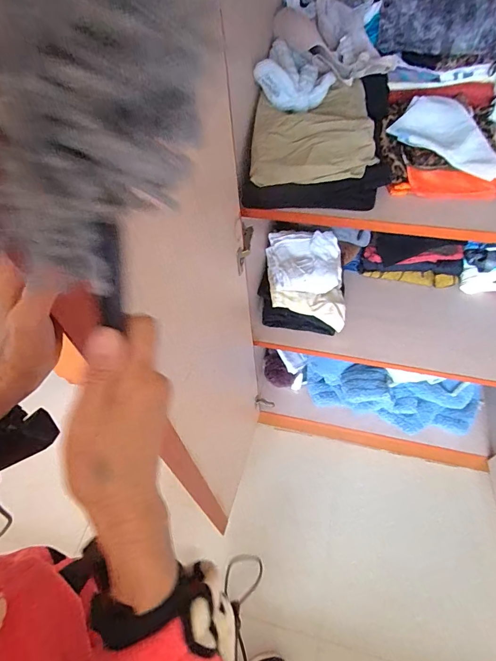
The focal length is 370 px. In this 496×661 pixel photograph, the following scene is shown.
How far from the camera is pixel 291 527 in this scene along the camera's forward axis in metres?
1.401

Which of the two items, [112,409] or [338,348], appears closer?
[112,409]

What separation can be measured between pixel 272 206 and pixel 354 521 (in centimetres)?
120.5

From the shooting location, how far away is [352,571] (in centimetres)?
129.5

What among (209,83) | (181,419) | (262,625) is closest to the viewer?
(209,83)

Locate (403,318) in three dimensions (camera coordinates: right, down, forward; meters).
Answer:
(0.438, -0.034, 1.038)

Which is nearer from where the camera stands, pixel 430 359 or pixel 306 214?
pixel 306 214

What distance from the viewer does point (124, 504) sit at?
21.3cm

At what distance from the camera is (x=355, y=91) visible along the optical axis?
709 mm

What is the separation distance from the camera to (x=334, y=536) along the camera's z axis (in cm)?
135.5

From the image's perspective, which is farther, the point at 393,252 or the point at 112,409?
the point at 393,252

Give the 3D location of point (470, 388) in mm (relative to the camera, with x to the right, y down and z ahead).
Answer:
(746, 195, 1238)

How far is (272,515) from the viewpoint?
1.423m

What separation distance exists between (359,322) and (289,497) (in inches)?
31.18

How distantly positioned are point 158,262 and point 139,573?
57.7cm

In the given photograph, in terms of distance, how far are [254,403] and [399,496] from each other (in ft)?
2.113

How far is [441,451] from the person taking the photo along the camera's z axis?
4.356ft

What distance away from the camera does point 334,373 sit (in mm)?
1329

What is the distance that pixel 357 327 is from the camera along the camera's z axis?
1048 mm

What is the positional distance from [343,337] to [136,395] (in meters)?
0.892

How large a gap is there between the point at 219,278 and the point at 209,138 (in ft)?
1.188

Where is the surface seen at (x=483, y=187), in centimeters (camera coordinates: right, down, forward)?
(42.1, -25.5, 66.0)

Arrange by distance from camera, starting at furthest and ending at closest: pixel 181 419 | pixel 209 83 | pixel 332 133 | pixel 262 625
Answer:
pixel 262 625, pixel 181 419, pixel 332 133, pixel 209 83
